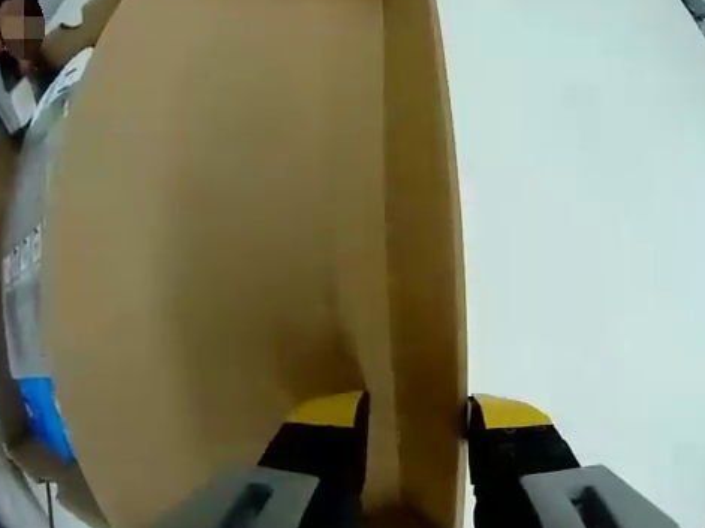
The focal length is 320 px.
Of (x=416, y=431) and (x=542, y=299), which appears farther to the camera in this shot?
(x=542, y=299)

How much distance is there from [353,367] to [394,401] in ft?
0.076

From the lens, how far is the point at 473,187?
0.149 m

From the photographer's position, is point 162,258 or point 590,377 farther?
point 590,377

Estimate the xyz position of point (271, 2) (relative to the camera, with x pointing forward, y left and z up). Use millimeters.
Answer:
(104, 43, 117)

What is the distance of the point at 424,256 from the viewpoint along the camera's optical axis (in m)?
0.101

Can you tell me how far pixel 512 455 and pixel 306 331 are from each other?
75mm

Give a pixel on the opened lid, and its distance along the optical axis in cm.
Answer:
(220,235), 10.0 cm

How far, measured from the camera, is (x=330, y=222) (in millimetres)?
109

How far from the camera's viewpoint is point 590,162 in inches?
5.96

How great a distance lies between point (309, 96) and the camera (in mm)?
108

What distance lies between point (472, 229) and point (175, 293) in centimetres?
13.4

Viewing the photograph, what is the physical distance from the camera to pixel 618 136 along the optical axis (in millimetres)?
152

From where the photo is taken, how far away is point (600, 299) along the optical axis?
0.146m

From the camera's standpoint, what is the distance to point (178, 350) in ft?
0.315

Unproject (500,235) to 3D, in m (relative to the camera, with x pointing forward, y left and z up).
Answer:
(0.149, -0.076, 0.015)

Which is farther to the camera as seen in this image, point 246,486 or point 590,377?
point 590,377
